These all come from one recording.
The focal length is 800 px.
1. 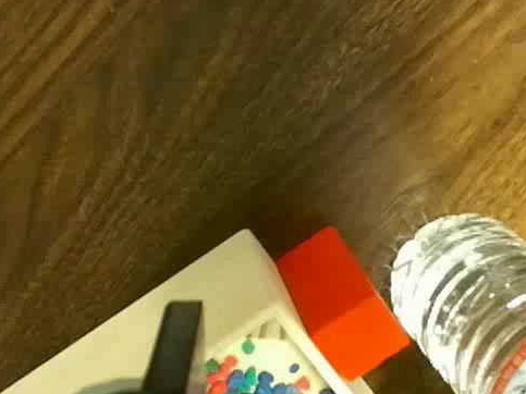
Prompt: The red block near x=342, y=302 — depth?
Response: 29.9 cm

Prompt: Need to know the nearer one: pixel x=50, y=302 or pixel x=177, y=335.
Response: pixel x=177, y=335

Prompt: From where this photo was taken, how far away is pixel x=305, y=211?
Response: 34.0 cm

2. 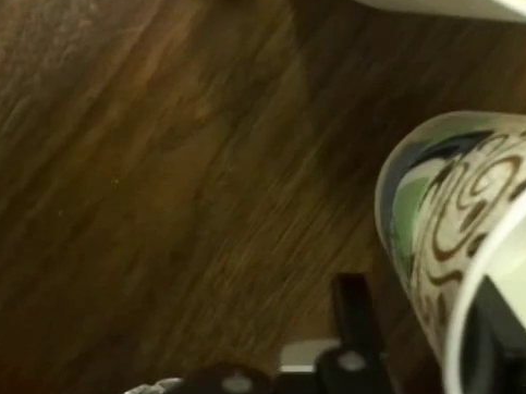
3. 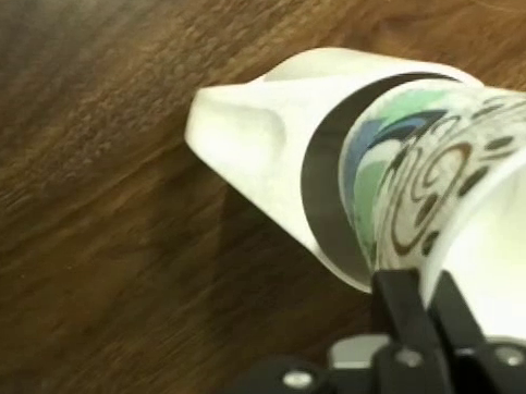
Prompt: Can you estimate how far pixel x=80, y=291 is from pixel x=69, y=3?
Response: 12.3 cm

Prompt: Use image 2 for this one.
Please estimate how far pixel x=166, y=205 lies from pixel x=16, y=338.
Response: 6.4 cm

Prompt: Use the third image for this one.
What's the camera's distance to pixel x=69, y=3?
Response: 32.5 cm

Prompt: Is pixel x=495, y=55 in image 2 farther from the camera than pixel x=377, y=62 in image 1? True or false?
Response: false

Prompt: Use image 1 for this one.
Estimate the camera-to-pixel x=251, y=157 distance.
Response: 32.5 cm

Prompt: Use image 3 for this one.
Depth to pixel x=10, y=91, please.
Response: 32.7 cm

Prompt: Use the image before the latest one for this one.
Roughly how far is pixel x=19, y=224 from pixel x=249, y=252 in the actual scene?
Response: 7.3 cm

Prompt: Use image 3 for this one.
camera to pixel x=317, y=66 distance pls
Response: 31.8 cm

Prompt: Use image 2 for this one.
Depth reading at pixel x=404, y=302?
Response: 28.1 cm

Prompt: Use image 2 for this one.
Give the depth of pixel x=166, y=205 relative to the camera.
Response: 25.3 cm

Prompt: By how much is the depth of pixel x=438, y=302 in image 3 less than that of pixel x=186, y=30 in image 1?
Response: 14.7 cm

